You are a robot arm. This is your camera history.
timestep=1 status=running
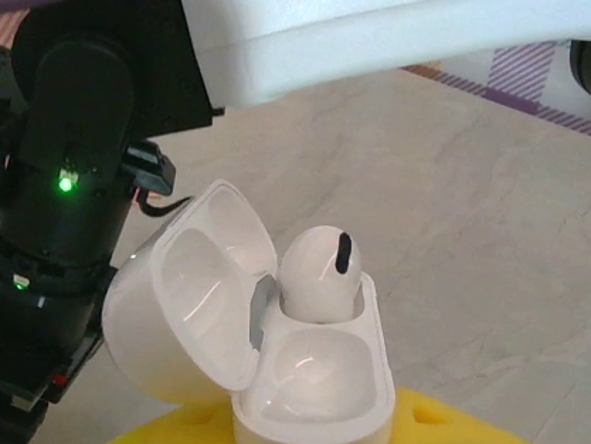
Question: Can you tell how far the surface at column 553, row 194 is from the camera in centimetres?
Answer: 59.0 centimetres.

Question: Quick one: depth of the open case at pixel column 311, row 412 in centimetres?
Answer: 6.8 centimetres.

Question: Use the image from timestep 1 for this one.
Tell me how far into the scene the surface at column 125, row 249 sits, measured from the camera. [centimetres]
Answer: 50.4 centimetres.

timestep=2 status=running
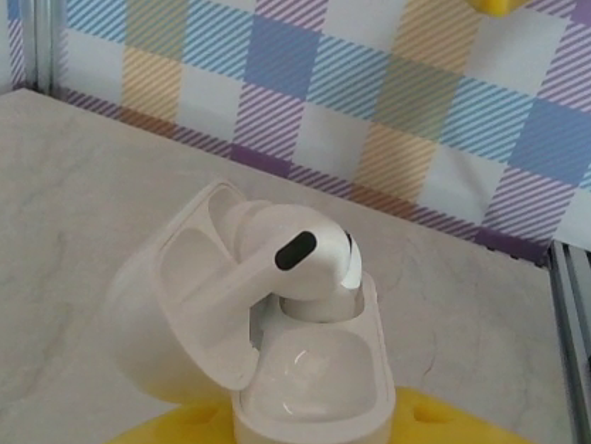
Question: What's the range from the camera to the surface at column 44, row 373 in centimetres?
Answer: 37.3 centimetres.

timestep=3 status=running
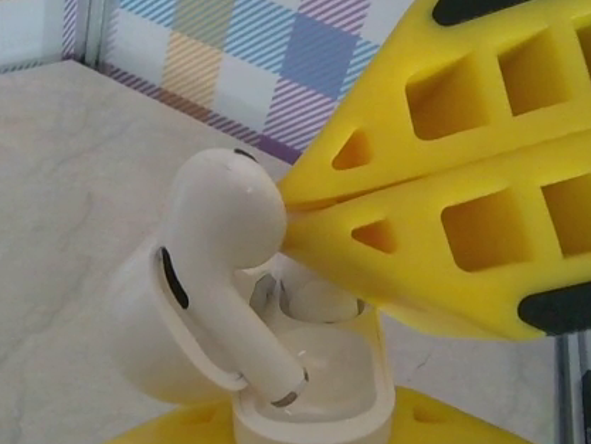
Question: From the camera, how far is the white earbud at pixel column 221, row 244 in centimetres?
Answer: 6.5 centimetres.

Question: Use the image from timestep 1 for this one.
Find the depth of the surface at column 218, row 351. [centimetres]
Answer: 7.0 centimetres.

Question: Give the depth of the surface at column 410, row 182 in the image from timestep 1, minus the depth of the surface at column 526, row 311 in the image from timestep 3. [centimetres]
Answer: 53.4 centimetres.

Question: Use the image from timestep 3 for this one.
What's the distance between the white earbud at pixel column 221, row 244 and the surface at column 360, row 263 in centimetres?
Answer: 2.1 centimetres.

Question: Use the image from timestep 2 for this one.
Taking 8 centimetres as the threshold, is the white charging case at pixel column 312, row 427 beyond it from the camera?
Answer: No.

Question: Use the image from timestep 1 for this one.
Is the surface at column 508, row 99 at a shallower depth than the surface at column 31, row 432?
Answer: No.

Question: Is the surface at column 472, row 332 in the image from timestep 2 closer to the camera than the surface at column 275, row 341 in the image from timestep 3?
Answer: No.

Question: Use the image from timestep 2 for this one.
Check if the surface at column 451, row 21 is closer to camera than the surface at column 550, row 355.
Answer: No.

